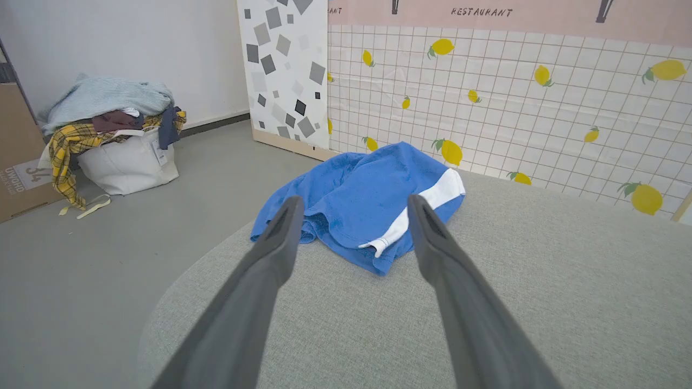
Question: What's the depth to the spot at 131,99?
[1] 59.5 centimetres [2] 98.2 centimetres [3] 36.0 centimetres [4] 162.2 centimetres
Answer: 2

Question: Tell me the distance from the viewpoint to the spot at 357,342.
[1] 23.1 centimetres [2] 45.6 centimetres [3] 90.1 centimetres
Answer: 1

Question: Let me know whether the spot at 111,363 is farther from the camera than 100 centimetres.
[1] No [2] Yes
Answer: 1

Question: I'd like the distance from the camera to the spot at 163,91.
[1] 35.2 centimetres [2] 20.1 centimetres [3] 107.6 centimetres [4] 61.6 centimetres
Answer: 3

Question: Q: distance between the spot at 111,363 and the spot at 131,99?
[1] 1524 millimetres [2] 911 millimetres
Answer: 2

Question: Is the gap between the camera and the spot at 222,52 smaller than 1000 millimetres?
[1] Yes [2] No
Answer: 2

